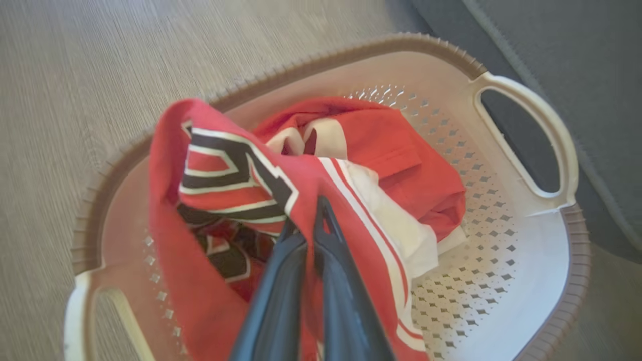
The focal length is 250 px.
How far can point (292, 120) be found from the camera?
17.9cm

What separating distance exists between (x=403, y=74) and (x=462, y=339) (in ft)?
0.681

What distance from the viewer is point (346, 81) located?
0.626ft

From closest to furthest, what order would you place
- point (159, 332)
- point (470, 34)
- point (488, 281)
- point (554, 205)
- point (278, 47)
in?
point (159, 332)
point (554, 205)
point (488, 281)
point (470, 34)
point (278, 47)

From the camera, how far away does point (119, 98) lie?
28.5 cm

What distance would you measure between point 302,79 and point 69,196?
0.277 meters

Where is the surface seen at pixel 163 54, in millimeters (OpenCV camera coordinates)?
(-200, -154, 311)

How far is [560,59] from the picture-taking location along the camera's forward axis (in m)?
0.200

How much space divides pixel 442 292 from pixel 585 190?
17.0 centimetres

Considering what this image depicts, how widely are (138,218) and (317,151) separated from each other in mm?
127

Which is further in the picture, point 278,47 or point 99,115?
point 278,47

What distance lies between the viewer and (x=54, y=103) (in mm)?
270

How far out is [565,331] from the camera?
5.28 inches

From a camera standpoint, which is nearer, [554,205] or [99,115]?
[554,205]

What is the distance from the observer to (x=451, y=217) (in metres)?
0.216

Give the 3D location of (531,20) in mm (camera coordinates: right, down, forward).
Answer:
(191, -137, 207)

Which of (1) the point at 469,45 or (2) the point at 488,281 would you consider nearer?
(2) the point at 488,281

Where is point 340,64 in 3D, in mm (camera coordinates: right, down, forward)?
(16, -80, 178)

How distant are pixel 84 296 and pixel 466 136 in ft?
0.901

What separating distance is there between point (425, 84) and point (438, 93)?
0.013m

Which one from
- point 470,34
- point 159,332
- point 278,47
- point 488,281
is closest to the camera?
point 159,332

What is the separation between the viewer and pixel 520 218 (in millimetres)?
189

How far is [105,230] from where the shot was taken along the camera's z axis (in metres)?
0.132
